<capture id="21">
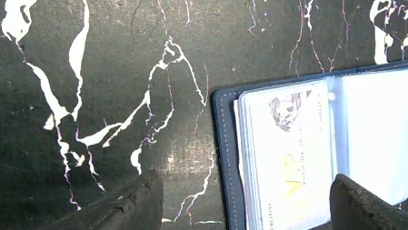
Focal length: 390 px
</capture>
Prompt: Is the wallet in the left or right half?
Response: right

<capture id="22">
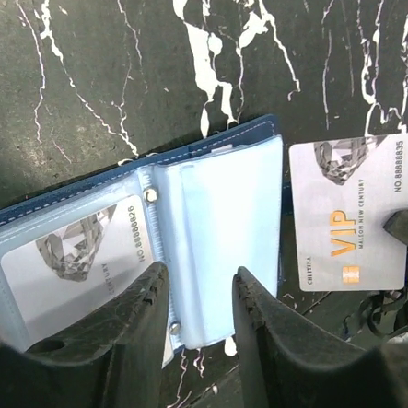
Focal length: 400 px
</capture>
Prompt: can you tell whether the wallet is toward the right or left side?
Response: left

